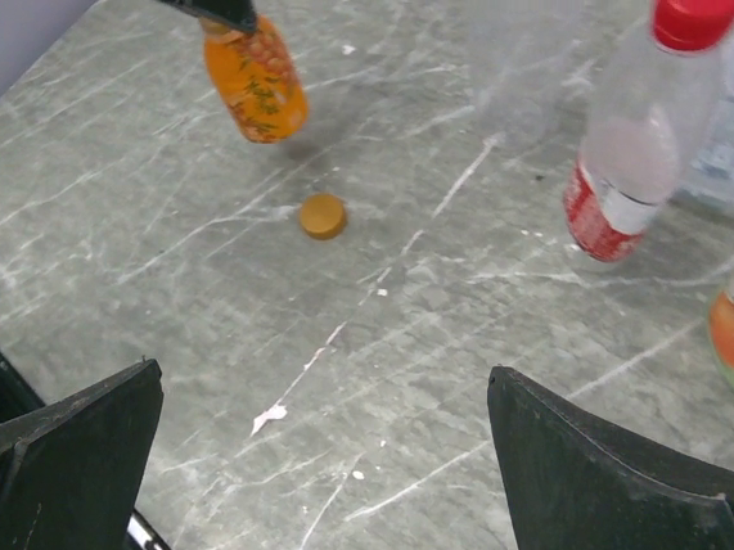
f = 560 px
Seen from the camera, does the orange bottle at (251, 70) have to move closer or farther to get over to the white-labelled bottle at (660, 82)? closer
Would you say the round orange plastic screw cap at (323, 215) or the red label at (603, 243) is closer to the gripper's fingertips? the red label
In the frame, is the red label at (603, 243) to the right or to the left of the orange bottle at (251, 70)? right
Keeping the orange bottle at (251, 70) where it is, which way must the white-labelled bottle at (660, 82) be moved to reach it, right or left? left
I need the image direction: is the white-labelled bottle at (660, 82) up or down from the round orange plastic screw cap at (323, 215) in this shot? up
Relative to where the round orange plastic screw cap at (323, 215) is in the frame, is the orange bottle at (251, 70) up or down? up
